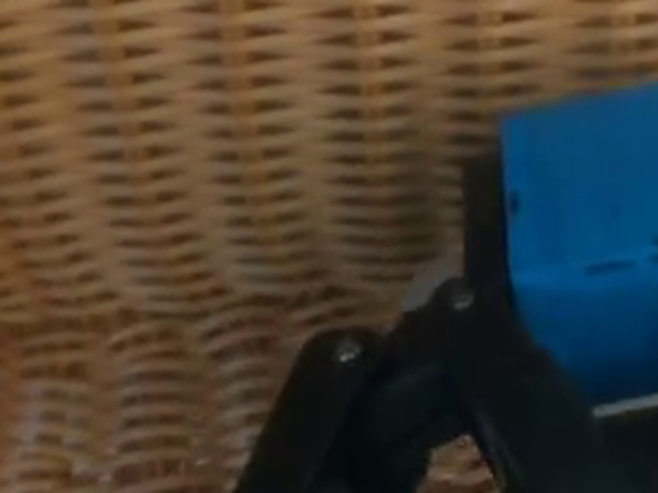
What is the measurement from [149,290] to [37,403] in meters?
0.034

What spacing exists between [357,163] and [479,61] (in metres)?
0.034

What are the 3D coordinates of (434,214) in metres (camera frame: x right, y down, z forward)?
(0.023, -0.007, 0.315)

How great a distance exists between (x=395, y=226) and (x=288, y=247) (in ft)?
0.079

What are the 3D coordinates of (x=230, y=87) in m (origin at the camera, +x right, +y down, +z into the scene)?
(-0.019, -0.032, 0.298)

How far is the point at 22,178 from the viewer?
0.310 m

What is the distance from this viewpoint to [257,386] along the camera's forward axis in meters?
0.319

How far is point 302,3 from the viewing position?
0.288 m

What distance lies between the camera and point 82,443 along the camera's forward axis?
31.7 cm

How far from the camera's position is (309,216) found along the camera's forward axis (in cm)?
31.7

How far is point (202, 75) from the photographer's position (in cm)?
29.6

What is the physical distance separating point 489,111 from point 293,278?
59mm

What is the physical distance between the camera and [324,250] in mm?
321

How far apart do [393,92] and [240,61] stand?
1.22 inches

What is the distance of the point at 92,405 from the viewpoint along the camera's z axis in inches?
12.69

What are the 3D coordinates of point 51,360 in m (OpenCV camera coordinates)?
(-0.061, 0.026, 0.330)

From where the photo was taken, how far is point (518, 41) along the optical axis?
0.960 feet

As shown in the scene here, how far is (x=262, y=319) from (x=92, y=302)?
3.7 cm
